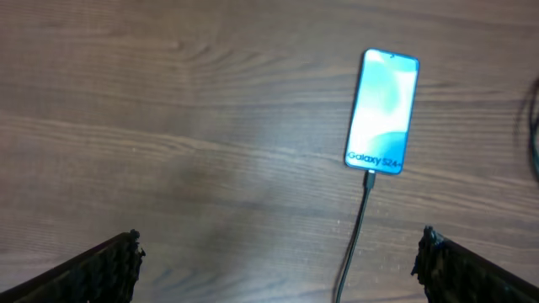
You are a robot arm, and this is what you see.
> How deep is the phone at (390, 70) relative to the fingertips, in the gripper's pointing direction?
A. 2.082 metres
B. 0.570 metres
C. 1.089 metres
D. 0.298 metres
D
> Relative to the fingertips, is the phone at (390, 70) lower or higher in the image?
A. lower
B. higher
B
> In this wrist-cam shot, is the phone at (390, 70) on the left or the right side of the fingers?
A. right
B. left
A
